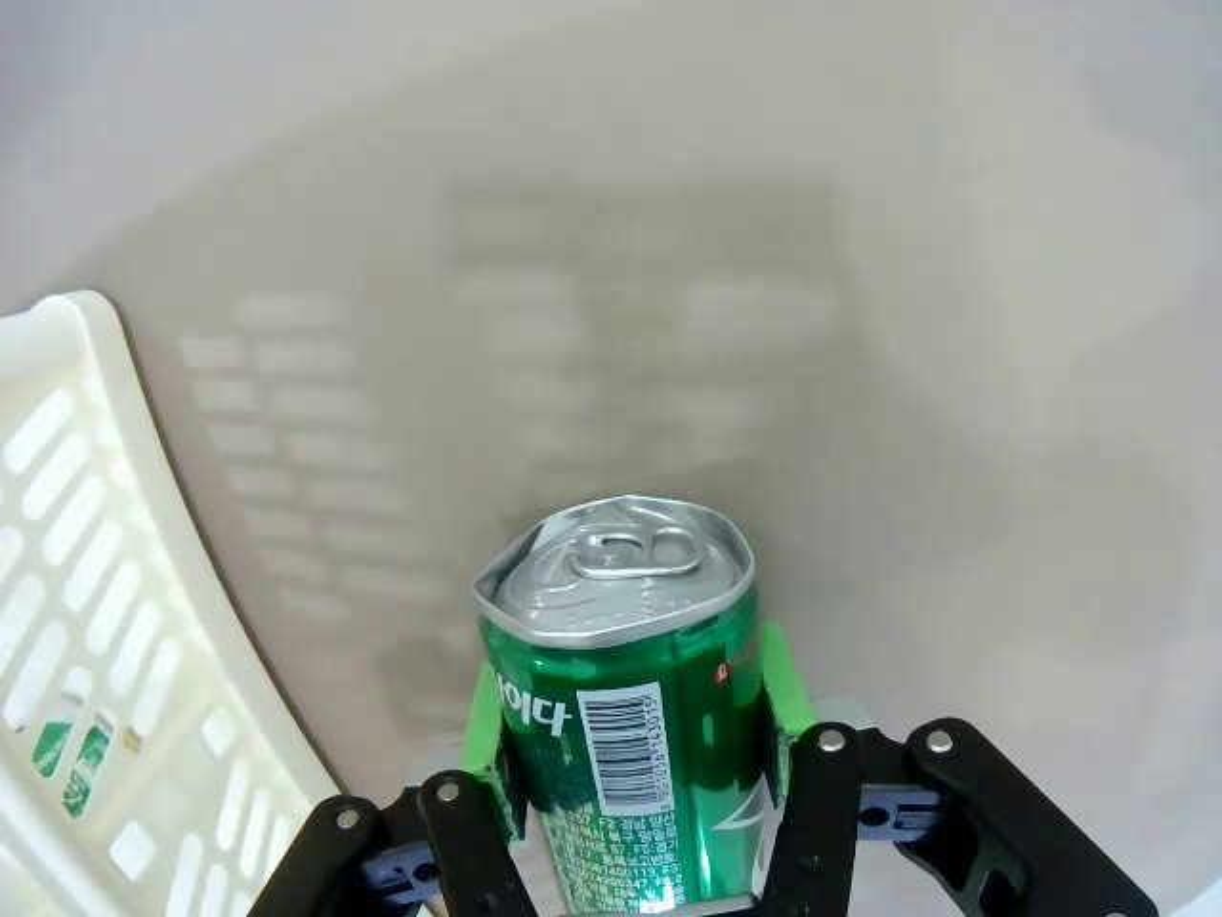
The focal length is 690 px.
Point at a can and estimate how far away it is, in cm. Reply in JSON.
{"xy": [617, 625], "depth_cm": 10.6}
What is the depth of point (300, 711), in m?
0.169
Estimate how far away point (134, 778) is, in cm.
10.3
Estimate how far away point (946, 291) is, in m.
0.121
